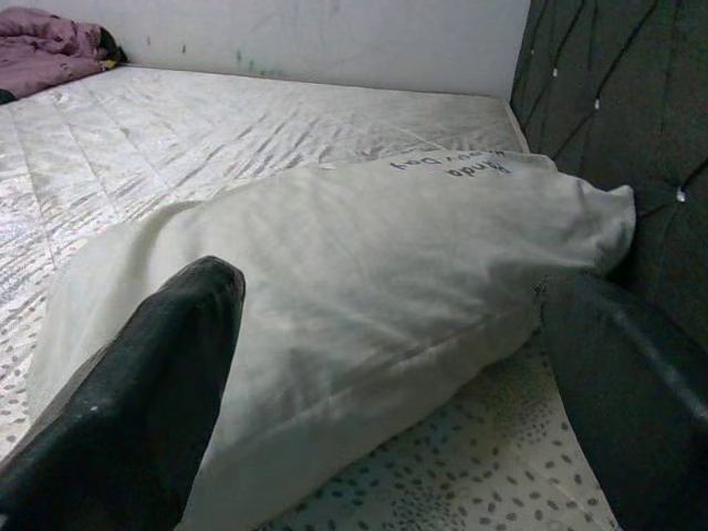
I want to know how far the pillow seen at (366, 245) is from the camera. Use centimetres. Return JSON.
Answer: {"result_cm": 35.6}
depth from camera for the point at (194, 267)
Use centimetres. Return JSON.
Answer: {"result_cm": 9.2}
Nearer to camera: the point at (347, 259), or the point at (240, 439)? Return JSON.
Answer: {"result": "point at (240, 439)"}
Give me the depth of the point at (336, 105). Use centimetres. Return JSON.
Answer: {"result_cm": 121.0}
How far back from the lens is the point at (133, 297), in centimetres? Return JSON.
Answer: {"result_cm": 31.3}
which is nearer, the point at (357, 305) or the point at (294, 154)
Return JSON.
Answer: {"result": "point at (357, 305)"}
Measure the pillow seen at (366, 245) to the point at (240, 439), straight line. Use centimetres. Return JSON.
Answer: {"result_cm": 17.2}
